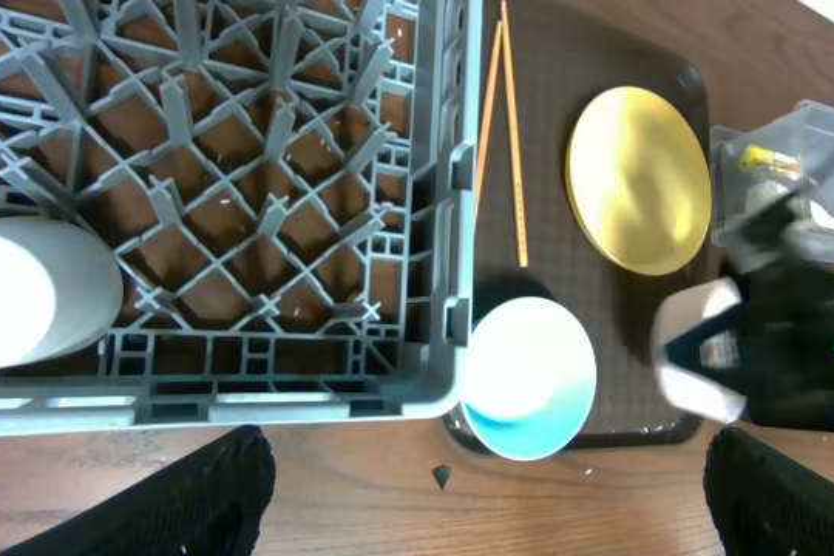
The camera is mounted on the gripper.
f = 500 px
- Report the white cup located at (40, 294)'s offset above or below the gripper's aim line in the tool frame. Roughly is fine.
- Shift 1 in down.
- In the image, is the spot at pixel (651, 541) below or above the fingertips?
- The spot at pixel (651, 541) appears below the fingertips in the image.
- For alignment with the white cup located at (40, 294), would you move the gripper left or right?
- Left, no doubt.
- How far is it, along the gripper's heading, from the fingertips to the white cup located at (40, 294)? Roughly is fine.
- 4 in along the approach axis.
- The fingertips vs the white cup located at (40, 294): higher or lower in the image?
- The fingertips are lower in the image.
